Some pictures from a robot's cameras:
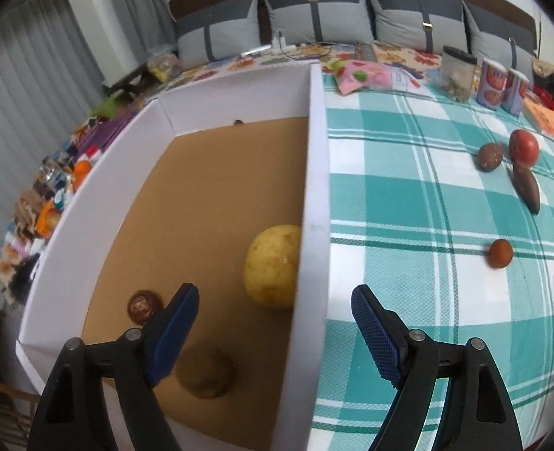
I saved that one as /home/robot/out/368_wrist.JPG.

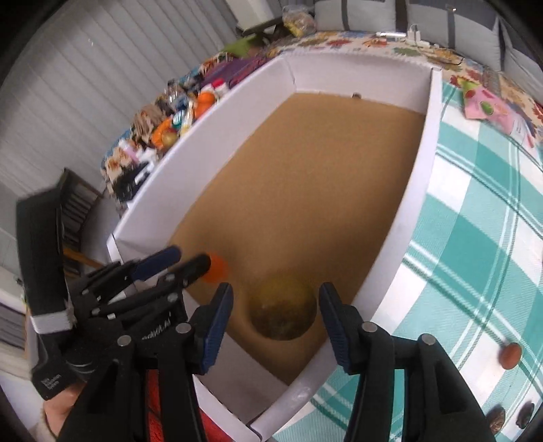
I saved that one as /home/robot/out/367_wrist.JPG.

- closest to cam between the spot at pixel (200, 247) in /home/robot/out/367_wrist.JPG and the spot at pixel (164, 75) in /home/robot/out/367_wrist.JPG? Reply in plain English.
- The nearer one is the spot at pixel (200, 247) in /home/robot/out/367_wrist.JPG.
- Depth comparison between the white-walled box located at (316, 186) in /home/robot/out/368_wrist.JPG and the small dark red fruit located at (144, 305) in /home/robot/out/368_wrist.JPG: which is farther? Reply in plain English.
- The small dark red fruit is deeper.
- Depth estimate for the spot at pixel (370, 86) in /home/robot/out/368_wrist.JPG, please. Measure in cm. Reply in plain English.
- It's roughly 38.9 centimeters from the lens.
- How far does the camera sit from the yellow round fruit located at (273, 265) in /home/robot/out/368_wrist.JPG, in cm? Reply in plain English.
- Looks like 15.6 centimeters.
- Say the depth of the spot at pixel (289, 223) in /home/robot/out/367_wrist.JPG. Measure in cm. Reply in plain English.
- 25.4 centimeters from the camera.
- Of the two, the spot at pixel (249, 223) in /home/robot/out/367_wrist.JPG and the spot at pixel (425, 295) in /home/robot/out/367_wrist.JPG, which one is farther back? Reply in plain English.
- The spot at pixel (249, 223) in /home/robot/out/367_wrist.JPG is the farther one.
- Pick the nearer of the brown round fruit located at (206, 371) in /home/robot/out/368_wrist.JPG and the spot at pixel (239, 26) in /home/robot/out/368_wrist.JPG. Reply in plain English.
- Pretty sure it's the brown round fruit located at (206, 371) in /home/robot/out/368_wrist.JPG.
